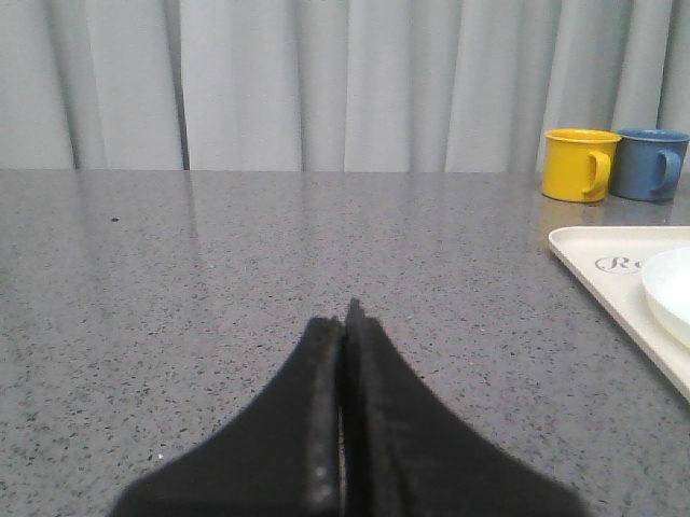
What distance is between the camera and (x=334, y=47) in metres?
0.665

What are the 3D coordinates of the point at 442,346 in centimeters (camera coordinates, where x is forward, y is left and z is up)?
(30.1, -5.5, -6.4)

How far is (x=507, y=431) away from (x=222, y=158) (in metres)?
0.560

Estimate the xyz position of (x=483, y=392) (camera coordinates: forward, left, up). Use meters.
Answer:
(0.263, -0.068, -0.078)

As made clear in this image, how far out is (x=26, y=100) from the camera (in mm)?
669

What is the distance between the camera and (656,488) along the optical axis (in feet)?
0.673

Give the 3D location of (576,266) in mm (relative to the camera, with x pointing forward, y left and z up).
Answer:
(379, -164, -23)

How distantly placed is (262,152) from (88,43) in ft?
0.814

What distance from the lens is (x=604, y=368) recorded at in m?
0.281

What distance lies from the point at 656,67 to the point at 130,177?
0.665m

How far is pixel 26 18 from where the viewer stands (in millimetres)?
634

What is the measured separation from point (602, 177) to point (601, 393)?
351 millimetres

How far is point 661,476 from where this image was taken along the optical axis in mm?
211

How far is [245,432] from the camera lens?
0.071 meters

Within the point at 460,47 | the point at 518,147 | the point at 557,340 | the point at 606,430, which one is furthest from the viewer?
the point at 518,147

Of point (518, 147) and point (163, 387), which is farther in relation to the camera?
point (518, 147)

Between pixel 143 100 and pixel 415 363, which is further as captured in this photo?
pixel 143 100

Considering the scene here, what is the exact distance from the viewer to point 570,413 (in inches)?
9.77

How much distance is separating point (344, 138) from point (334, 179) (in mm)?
63

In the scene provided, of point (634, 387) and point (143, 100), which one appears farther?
point (143, 100)

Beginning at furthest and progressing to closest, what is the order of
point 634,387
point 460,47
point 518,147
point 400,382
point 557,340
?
point 518,147 > point 460,47 > point 557,340 > point 634,387 > point 400,382

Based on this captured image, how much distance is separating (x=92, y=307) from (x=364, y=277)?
0.186 metres

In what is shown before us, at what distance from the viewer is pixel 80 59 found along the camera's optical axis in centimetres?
67.1
